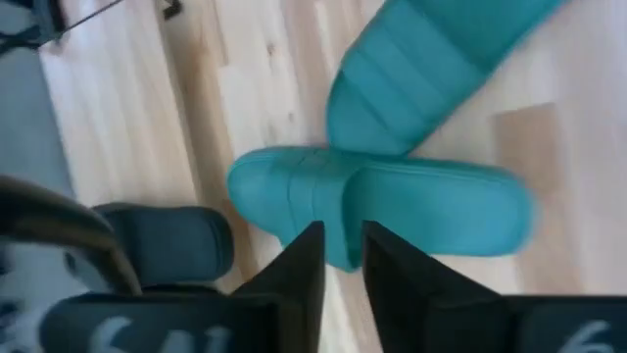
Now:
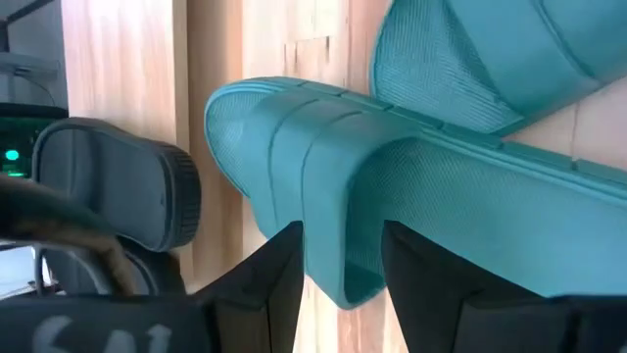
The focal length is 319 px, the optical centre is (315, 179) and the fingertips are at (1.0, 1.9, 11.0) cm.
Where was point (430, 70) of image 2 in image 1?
[360, 127]
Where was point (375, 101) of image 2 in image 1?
[334, 150]
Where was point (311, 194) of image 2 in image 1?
[320, 212]
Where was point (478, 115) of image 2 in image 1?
[391, 146]
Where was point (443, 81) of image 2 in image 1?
[368, 132]
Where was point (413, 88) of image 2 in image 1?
[354, 139]
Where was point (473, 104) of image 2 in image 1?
[387, 141]
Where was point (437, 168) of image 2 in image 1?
[380, 182]
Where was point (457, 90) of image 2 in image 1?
[376, 136]
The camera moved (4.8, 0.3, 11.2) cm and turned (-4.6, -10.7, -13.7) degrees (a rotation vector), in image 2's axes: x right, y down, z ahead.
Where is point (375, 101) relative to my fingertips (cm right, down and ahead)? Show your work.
Match in image 1: (334, 150)
Lens distortion: small
Corrected for the turn = (334, 150) rotated by (4.6, 10.7, 13.7) degrees = (405, 136)
Disparity in y = 136 - 101 = 35 px
Pixels from centre = 136 - 179 = -43 px
Depth = (focal length * move down - pixels from centre * move ahead) / disparity = (319 * 0.3 - (-43) * 11.2) / 35 = (95.7 - (-481.6)) / 35 = 577.3 / 35 = 16.5 cm
Right of the camera = (x - centre x) * depth / focal length = (375 - 315) * 16.5 / 319 = 3.1 cm
Down from the camera = (y - centre y) * depth / focal length = (101 - 179) * 16.5 / 319 = -4.0 cm
From the fingertips = (right, down, depth) - fingertips = (3.1, -4.0, 16.5) - (1.0, 1.9, 11.0) = (2.1, -5.9, 5.5) cm
Between the fingers? no
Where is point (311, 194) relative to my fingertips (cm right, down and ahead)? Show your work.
Match in image 1: (320, 212)
Lens distortion: small
Corrected for the turn = (320, 212) rotated by (4.6, 10.7, 13.7) degrees = (375, 194)
Disparity in x = 375 - 311 = 64 px
Pixels from centre = 375 - 315 = 60 px
Depth = (focal length * move right - pixels from centre * move ahead) / disparity = (319 * 4.8 - 60 * 11.2) / 64 = (1531.2 - 672) / 64 = 859.2 / 64 = 13.4 cm
Right of the camera = (x - centre x) * depth / focal length = (311 - 315) * 13.4 / 319 = -0.2 cm
Down from the camera = (y - centre y) * depth / focal length = (194 - 179) * 13.4 / 319 = 0.6 cm
From the fingertips = (right, down, depth) - fingertips = (-0.2, 0.6, 13.4) - (1.0, 1.9, 11.0) = (-1.2, -1.3, 2.4) cm
Between the fingers? no
